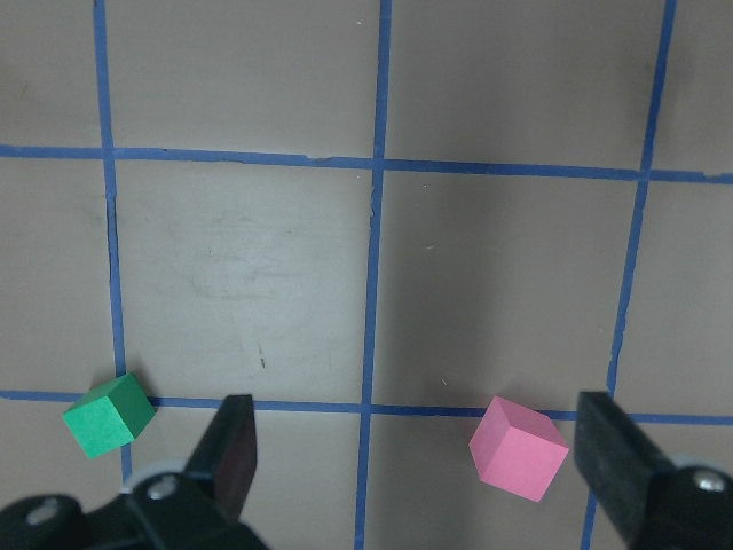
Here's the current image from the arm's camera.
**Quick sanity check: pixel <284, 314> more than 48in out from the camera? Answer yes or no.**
no

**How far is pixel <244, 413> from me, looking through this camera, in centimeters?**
roughly 13.3cm

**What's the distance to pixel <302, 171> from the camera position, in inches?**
roughly 18.8in

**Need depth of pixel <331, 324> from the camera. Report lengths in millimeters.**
roughly 512mm

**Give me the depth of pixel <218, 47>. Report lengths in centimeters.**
roughly 45.4cm

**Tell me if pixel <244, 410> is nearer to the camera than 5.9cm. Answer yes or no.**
no

